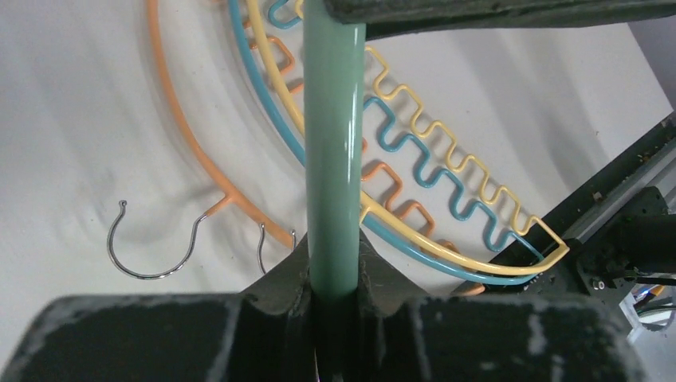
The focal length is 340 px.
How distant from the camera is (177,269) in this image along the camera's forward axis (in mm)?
234

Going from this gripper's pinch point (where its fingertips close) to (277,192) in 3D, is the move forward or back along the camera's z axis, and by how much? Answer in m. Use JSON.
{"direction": "forward", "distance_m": 0.120}

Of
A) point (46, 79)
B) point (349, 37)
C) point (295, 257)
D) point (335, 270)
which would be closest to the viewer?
point (349, 37)

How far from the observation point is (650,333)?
15.44 inches

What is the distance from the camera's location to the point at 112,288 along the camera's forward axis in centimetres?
21.9

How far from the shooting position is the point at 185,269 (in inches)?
9.31

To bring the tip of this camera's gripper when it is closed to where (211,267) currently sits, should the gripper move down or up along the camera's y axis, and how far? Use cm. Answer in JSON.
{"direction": "down", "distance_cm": 3.5}

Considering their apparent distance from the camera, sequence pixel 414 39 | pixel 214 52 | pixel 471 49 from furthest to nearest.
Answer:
pixel 471 49
pixel 414 39
pixel 214 52

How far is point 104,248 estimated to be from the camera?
0.728ft

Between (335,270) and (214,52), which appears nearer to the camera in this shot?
(335,270)

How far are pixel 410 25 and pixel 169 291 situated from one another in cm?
23.4

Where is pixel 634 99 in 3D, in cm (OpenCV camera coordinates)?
(42.1, -13.2, 48.3)

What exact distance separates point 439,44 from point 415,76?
55 mm

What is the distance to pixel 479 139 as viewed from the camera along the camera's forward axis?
35.8cm

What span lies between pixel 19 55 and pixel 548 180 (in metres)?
0.482

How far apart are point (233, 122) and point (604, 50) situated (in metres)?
0.522

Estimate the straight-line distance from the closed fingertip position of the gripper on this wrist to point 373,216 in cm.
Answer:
13.6

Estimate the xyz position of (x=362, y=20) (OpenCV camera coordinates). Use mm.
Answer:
(4, -30, 59)

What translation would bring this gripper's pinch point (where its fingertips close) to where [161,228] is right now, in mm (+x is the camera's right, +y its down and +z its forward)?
(-122, 7, 87)

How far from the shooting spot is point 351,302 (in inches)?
3.45

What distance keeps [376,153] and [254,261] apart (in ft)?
0.461

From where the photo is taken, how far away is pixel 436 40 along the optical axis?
0.363m

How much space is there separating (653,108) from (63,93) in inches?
27.64

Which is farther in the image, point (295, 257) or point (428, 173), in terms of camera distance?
point (428, 173)

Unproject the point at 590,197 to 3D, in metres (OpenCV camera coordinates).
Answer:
(0.305, 0.006, 0.413)

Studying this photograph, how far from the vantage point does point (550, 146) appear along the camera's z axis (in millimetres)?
397

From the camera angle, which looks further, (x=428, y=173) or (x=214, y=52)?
(x=428, y=173)
